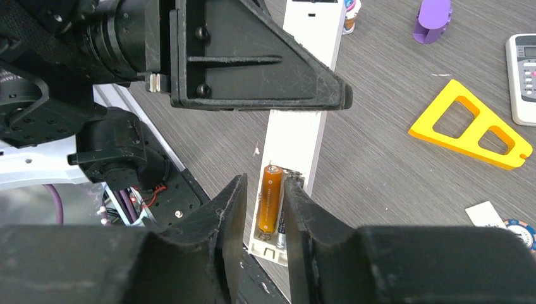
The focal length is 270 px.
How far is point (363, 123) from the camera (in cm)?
39.7
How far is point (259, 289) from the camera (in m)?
0.353
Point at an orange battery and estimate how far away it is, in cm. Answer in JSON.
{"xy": [272, 177], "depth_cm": 15.4}
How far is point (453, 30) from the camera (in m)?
0.415
